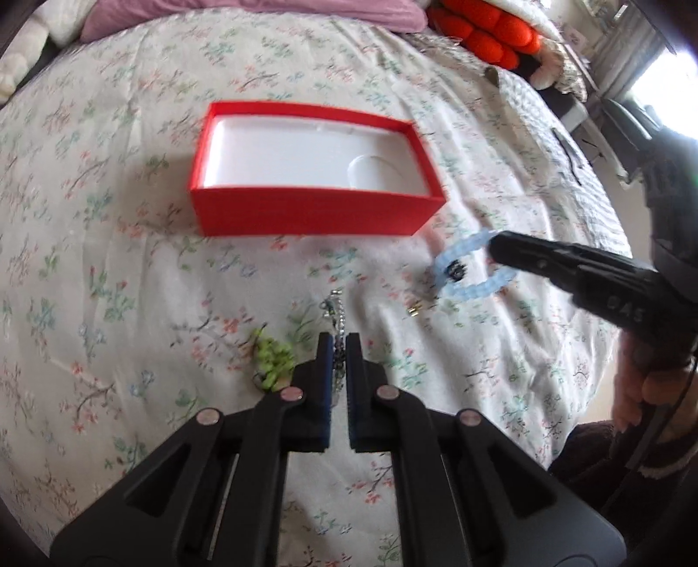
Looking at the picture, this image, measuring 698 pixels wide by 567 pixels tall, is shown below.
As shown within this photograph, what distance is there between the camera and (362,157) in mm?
201

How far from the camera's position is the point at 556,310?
248 mm

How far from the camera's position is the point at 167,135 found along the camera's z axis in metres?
0.191

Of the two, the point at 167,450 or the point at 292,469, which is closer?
the point at 167,450

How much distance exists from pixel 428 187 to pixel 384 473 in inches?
8.67

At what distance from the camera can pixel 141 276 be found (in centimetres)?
15.0

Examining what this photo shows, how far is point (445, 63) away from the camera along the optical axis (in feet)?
1.348

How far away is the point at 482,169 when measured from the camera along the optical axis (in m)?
0.310

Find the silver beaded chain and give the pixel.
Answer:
[337,314]

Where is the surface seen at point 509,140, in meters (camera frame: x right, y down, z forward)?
(0.297, -0.231, 0.351)

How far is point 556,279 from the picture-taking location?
0.342 ft

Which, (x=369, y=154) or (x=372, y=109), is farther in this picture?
(x=372, y=109)

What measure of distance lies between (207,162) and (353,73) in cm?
27.2

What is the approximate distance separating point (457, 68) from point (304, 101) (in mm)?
406

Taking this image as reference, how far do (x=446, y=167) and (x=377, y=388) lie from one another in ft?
0.949

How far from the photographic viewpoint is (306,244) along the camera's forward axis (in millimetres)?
198

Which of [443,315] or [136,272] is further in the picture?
[443,315]

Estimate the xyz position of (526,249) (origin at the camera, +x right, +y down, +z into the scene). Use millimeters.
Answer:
(108, -14, 125)
